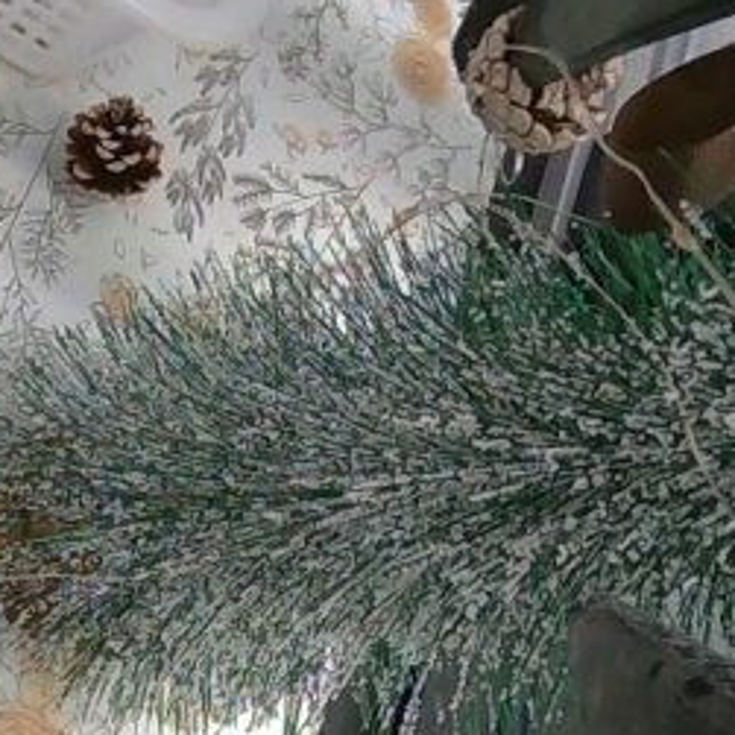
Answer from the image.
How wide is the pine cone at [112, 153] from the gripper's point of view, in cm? 3.6 cm.
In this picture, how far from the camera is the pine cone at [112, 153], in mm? 433 mm.
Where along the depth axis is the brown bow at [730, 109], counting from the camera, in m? 0.212 m.
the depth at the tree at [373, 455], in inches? 8.7 in.
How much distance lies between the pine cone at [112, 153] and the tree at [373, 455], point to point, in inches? 10.0 in.
